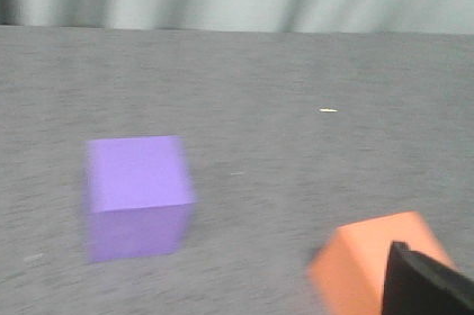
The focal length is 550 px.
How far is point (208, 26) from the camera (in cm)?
60.3
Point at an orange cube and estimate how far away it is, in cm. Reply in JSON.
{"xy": [347, 270], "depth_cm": 36.5}
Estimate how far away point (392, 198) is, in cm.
47.4
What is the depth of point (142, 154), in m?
0.377
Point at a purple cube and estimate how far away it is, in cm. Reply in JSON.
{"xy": [139, 199], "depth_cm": 35.0}
